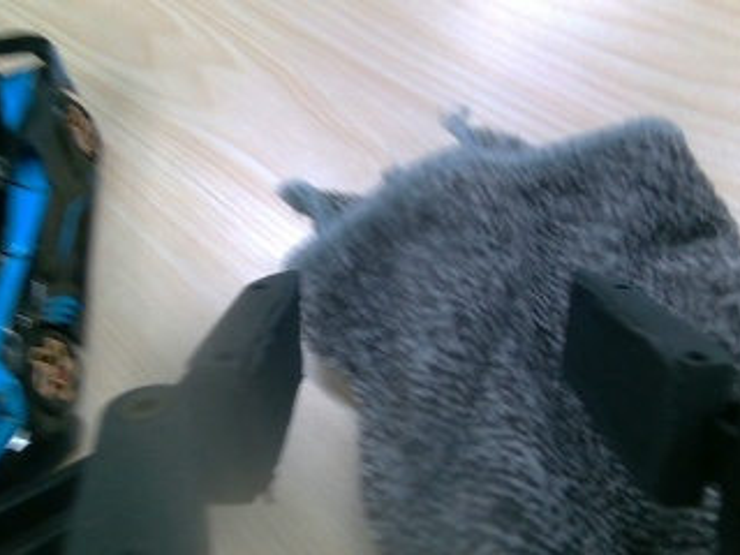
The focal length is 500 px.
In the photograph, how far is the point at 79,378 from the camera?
0.470ft

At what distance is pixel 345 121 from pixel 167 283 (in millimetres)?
84

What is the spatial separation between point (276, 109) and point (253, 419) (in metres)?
0.148

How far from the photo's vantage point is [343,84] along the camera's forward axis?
194mm

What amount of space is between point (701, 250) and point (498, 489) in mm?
84

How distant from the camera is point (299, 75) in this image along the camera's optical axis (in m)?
0.199

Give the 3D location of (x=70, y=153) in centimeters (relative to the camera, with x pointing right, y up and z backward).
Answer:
(-9.8, 4.1, -16.8)

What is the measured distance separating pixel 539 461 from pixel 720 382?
0.040m

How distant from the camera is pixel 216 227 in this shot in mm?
166

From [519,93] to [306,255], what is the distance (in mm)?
102

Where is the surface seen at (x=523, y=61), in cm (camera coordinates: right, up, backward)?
(6.0, 8.4, -19.2)

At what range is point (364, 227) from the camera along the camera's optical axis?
145 mm

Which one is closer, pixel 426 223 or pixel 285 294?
pixel 285 294

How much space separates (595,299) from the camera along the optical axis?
0.086 metres

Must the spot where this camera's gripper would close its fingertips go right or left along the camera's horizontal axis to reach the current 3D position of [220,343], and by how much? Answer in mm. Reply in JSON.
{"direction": "left", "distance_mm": 35}

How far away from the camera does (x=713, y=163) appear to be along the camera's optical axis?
160 millimetres

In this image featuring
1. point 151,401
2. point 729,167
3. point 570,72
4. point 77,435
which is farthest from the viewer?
point 570,72

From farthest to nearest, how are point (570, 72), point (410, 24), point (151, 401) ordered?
point (410, 24), point (570, 72), point (151, 401)

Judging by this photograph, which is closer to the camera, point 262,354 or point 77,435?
point 262,354

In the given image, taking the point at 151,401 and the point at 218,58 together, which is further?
the point at 218,58

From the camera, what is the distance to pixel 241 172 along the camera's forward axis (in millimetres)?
177

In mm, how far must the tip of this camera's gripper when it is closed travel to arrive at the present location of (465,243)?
35

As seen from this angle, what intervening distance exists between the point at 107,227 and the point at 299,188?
0.065 metres

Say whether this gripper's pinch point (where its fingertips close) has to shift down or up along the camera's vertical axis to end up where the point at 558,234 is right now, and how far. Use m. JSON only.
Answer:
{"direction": "up", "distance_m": 0.019}

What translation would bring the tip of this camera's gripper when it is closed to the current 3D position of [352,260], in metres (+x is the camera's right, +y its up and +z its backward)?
(-0.018, 0.011, -0.028)

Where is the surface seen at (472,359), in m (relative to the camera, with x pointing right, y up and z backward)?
(0.023, -0.018, -0.112)

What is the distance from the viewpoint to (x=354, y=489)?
0.386 ft
